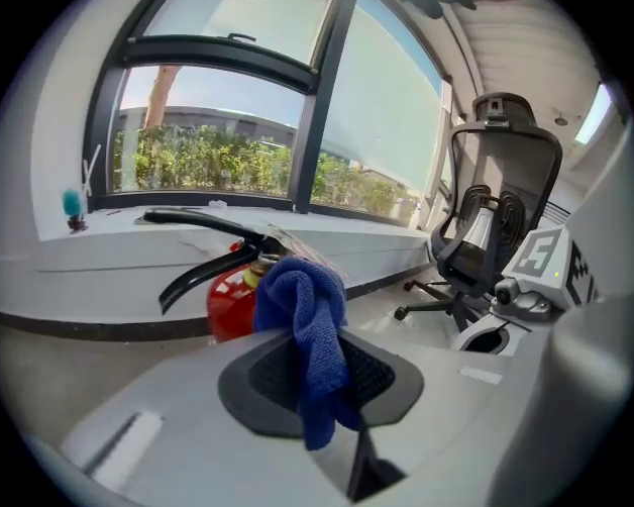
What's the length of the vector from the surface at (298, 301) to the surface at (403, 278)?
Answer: Estimated: 132.4 cm.
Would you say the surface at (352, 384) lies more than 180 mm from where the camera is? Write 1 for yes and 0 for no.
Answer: 0
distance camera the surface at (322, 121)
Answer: Maybe 56.4 cm.
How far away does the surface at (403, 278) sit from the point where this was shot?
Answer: Maybe 117.3 cm.
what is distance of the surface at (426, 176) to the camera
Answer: I'd estimate 143.2 cm.
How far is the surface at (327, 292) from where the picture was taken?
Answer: It's about 9.2 cm away.
